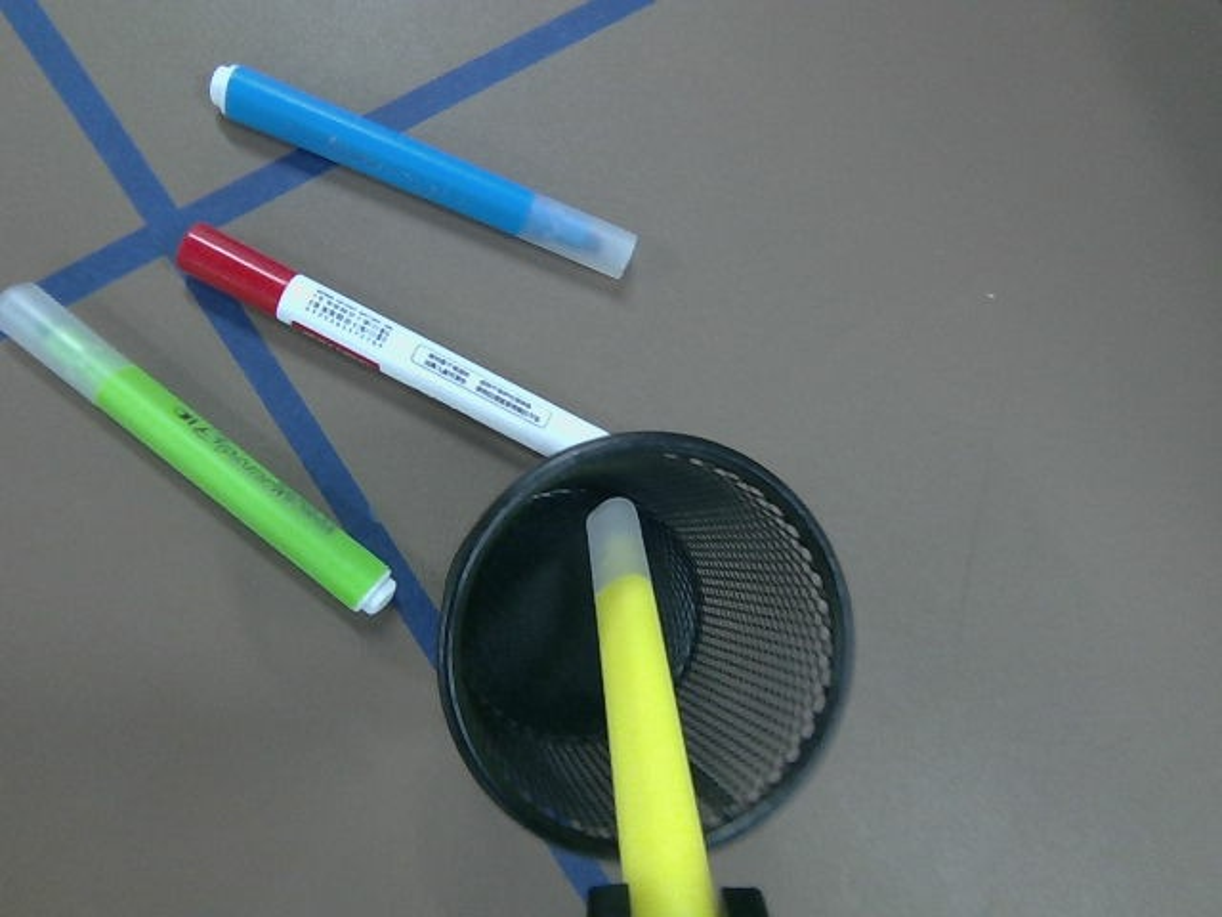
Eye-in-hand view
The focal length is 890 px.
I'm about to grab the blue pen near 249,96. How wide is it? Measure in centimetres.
1.5cm

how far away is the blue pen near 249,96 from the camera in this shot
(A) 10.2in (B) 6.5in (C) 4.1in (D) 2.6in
(A) 10.2in

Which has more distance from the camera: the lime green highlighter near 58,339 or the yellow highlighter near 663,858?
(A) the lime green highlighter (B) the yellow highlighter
(A) the lime green highlighter

